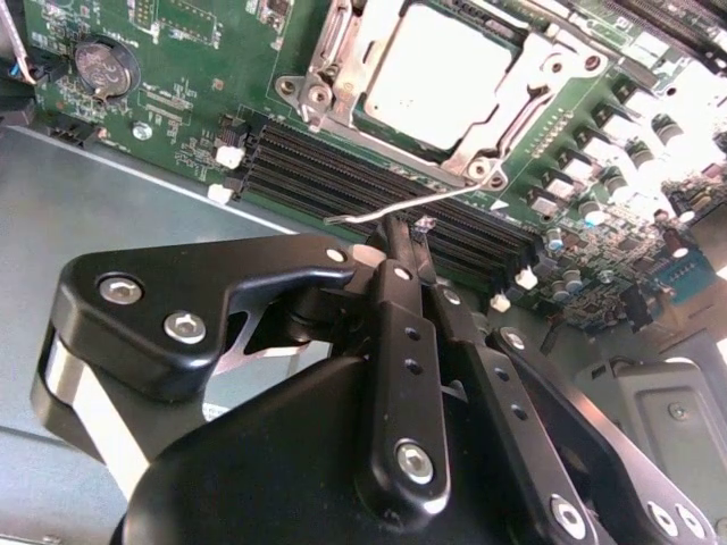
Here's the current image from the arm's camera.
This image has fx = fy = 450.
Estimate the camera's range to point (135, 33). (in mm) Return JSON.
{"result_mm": 163}
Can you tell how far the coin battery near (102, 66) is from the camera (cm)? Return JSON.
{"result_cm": 17}
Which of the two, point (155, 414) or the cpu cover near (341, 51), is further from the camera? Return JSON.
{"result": "cpu cover near (341, 51)"}
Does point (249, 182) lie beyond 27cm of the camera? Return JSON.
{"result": false}
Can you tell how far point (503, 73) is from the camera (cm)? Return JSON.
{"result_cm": 15}
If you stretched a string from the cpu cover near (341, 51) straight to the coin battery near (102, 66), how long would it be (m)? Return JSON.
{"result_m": 0.09}
